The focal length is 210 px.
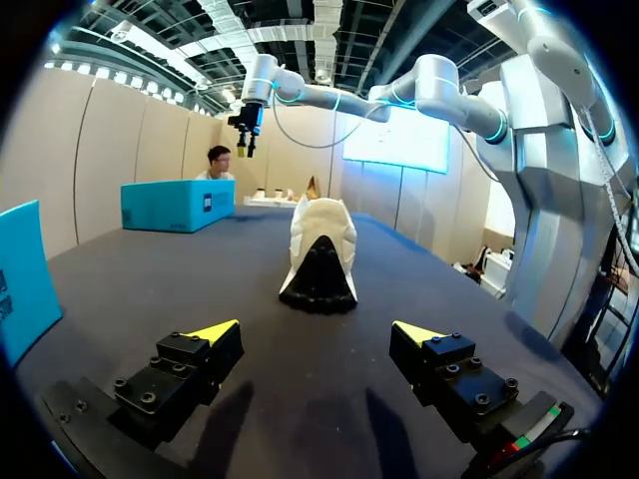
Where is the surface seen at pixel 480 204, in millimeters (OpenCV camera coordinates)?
(2252, -557, 2235)

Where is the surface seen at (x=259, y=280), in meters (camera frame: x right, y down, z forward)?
(-0.083, 0.052, 0.290)

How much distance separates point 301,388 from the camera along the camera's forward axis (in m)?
0.128

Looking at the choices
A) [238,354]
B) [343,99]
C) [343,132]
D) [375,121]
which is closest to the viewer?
[238,354]

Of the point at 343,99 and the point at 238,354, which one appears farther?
the point at 343,99

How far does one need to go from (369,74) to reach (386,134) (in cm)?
383.6

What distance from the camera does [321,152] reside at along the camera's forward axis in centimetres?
228.7

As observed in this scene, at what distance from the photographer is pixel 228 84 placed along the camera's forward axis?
3946mm

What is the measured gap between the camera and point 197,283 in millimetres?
255

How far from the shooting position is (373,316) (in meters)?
0.229

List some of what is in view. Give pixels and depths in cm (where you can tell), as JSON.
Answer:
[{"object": "teal wall", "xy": [25, 280]}, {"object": "sneaker", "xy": [319, 259], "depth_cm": 21.6}]

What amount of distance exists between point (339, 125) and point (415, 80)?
1.980m

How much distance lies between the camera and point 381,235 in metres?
0.665

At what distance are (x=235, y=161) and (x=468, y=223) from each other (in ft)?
10.402

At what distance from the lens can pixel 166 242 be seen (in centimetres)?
39.8

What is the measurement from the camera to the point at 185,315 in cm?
18.6

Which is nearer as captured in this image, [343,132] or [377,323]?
[377,323]

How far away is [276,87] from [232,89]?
538.3cm
